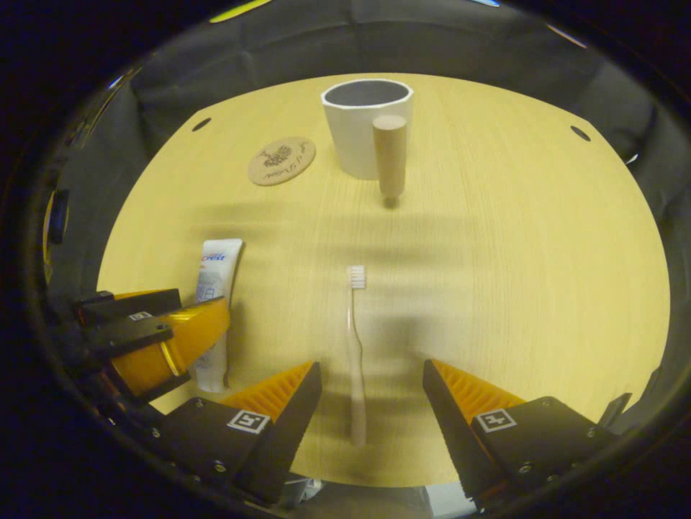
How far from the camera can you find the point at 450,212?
0.202 meters

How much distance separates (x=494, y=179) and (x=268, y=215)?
0.859 ft

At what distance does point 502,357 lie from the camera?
14.3cm

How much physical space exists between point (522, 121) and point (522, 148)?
0.373ft

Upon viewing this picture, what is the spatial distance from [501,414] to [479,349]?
0.107m

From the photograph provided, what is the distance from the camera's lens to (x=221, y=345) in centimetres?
18.0

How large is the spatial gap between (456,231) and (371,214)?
3.24 inches

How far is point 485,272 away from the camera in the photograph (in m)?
0.174

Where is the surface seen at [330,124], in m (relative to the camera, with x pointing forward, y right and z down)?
(0.175, -0.018, -0.138)

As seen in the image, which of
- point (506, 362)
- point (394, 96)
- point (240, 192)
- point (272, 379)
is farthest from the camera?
point (240, 192)

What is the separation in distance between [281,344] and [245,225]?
0.146 m

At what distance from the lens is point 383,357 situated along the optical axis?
16.5 cm

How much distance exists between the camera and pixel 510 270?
6.67 inches

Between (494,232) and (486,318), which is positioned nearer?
(486,318)

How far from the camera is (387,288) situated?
18.5cm

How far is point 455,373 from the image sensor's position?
11.4 centimetres

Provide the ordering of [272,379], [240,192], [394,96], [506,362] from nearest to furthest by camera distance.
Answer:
[272,379] < [506,362] < [394,96] < [240,192]

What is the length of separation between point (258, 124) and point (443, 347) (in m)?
0.465

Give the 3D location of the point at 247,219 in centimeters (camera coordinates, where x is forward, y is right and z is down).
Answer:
(24.0, -11.1, -5.1)

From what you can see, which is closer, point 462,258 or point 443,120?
point 462,258

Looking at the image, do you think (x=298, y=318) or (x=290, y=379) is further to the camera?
(x=298, y=318)

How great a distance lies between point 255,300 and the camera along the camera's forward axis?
0.203m

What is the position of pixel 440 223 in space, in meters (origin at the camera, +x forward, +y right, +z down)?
(0.200, 0.087, -0.039)
